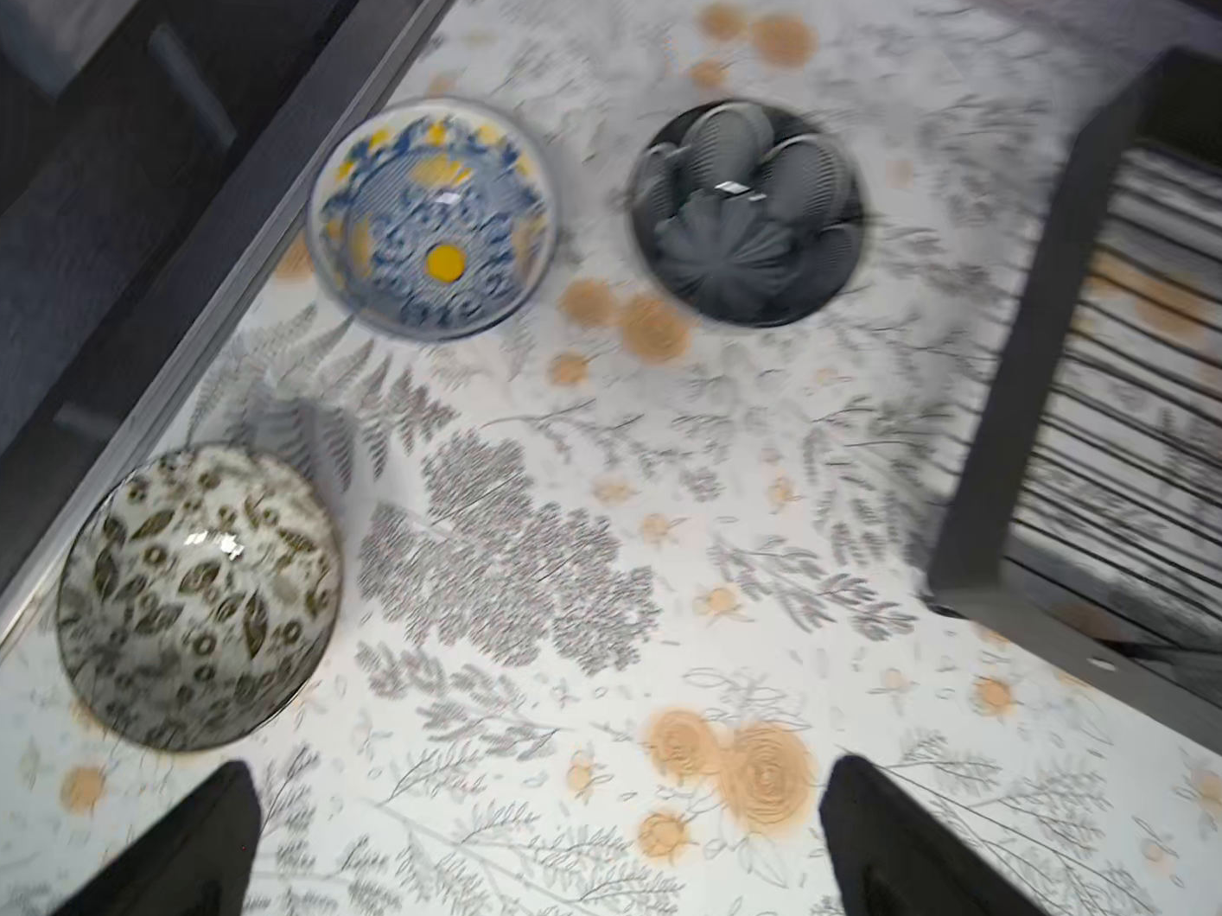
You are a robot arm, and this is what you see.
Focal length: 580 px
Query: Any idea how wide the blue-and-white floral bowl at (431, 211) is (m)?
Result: Somewhere near 0.118m.
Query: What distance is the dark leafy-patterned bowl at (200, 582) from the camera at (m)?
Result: Around 0.285m.
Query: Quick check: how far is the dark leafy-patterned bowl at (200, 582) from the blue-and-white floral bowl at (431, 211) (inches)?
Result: That's roughly 8.6in.
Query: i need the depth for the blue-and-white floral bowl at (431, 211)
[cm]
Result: About 32.7cm from the camera.
